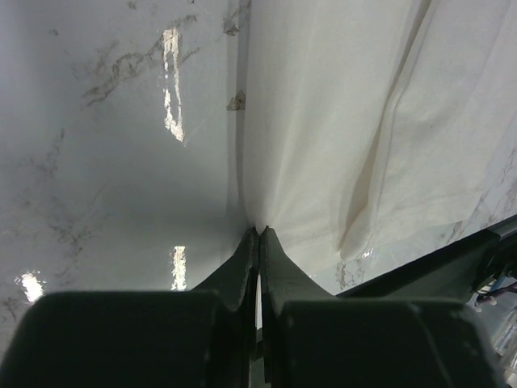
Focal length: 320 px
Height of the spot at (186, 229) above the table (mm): 0
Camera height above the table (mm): 103
